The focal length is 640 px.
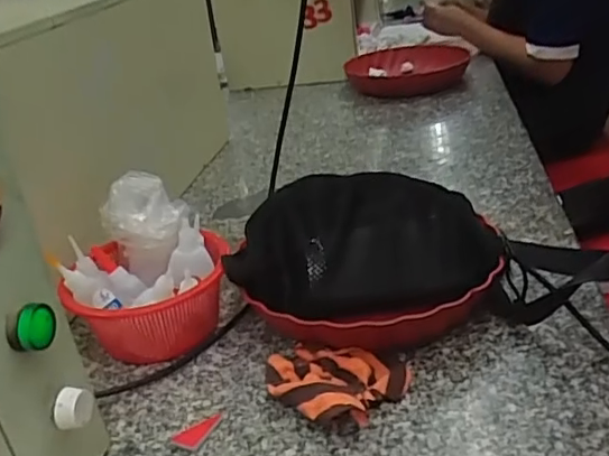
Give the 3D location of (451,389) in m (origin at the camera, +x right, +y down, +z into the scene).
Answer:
(0.113, 0.124, 0.495)

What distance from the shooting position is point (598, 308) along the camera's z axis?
55.7cm

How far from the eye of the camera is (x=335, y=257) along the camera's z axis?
1.917 ft

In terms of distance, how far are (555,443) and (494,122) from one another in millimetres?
677

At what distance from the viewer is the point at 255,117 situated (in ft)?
4.019

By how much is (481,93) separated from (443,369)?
77.1cm

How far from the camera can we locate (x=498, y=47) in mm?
1374

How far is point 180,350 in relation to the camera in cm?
57.3

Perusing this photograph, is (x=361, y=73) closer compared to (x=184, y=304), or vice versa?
(x=184, y=304)

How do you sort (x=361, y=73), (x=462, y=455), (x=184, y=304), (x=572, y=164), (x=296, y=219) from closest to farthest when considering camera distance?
(x=462, y=455) < (x=184, y=304) < (x=296, y=219) < (x=361, y=73) < (x=572, y=164)

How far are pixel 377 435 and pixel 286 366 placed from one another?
92 mm

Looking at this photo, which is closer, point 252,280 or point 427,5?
point 252,280

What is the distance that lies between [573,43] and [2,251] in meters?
1.230

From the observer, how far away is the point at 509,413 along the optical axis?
46.4cm

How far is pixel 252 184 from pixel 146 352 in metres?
0.401

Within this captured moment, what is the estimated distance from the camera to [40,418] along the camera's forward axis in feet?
1.328

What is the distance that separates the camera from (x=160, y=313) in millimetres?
521

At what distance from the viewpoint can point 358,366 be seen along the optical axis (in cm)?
50.7

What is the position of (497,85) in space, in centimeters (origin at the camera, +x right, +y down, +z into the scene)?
(35.6, -26.3, 119.1)

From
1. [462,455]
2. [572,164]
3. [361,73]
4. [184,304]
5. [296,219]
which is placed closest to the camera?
[462,455]

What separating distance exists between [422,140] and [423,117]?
129 millimetres

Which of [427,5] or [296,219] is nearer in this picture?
[296,219]

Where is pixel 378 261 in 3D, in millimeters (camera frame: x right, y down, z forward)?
(67, 30, 583)
